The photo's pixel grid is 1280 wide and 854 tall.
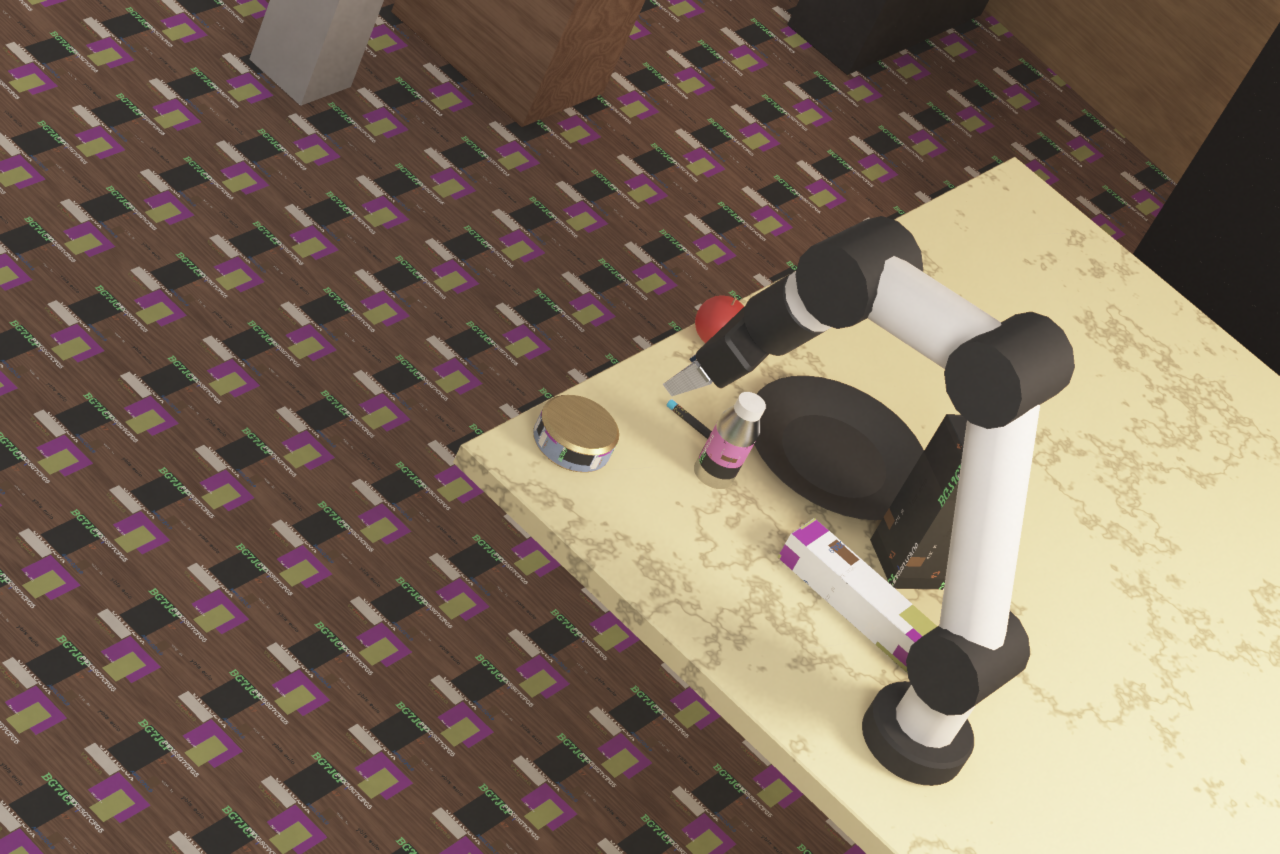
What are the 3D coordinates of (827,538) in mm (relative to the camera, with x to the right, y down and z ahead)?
(193, 115, 3046)

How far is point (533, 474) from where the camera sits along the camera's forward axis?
118.55 inches

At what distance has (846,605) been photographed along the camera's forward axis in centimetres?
302.1

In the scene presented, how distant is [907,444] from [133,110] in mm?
1732

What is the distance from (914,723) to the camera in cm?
287.8

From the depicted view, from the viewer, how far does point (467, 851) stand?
3720 millimetres

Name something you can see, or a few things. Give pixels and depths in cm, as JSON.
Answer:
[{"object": "can", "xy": [576, 433], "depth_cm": 302.5}, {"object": "bottle", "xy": [730, 442], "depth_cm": 305.4}]

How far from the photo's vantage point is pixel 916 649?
2.825 m

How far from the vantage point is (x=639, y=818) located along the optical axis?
3864mm

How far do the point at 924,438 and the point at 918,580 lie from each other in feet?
0.811

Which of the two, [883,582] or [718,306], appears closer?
[883,582]

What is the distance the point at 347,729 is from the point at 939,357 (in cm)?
133.9

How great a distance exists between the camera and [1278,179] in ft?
13.641

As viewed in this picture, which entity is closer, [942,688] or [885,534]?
[942,688]

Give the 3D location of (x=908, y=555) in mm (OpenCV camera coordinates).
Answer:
(278, 133, 3058)

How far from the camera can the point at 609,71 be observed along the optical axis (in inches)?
194.58

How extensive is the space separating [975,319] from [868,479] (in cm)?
52.2

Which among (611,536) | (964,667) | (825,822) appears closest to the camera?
(964,667)
